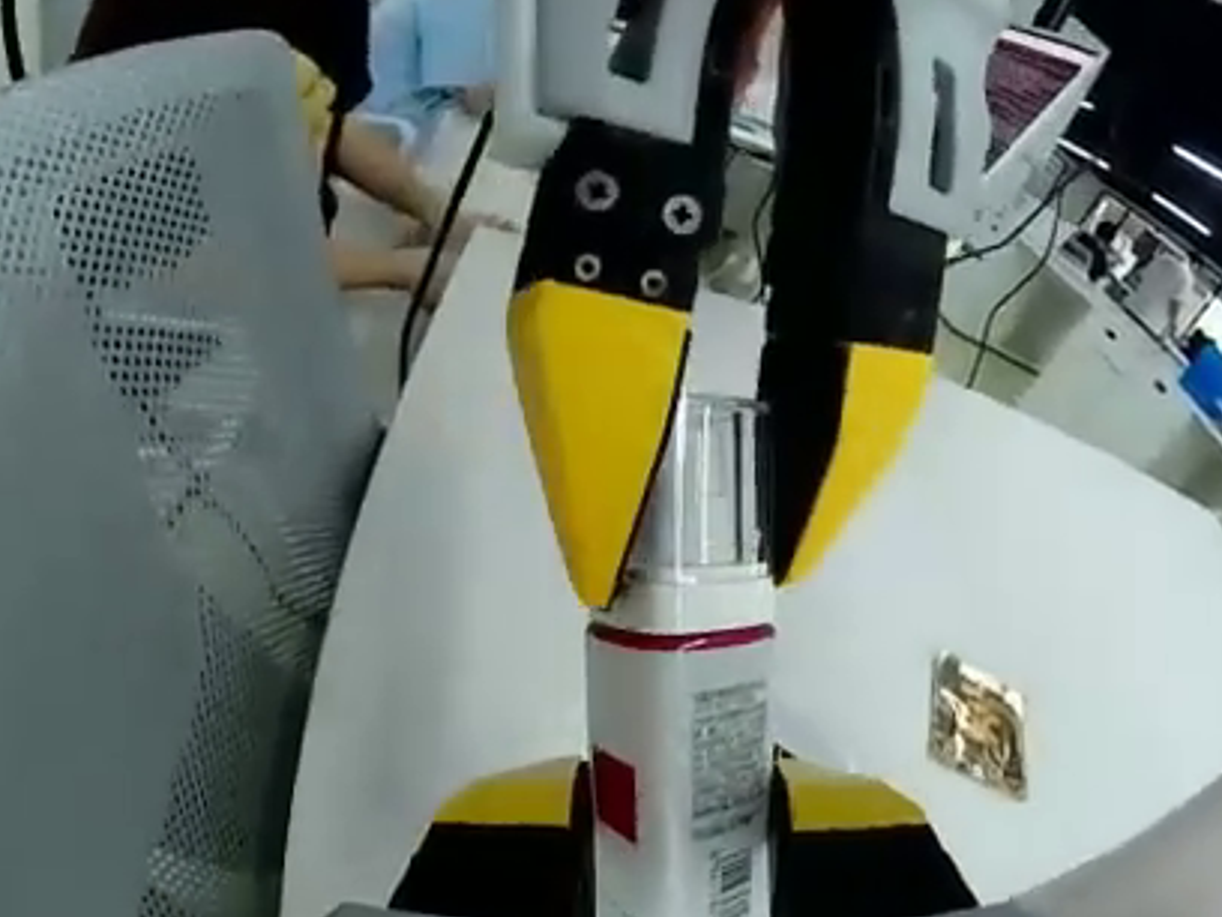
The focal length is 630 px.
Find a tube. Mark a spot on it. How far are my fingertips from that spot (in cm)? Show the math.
Where the fingertips would meet: at (742, 745), depth ≈ 12.8 cm
Tube: at (681, 648), depth ≈ 9.9 cm
Ahead = object depth - fingertip depth = 9.9 - 12.8 = -2.9 cm
Right of the fingertips ≈ -1.3 cm
Down from the fingertips ≈ -3.0 cm
Total distance = sqrt(ahead^2 + right^2 + down^2) = sqrt((-2.9)^2 + (-1.3)^2 + (-3.0)^2) = 4.4 cm
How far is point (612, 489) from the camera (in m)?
0.085
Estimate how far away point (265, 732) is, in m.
0.152
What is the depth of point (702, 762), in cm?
10.0
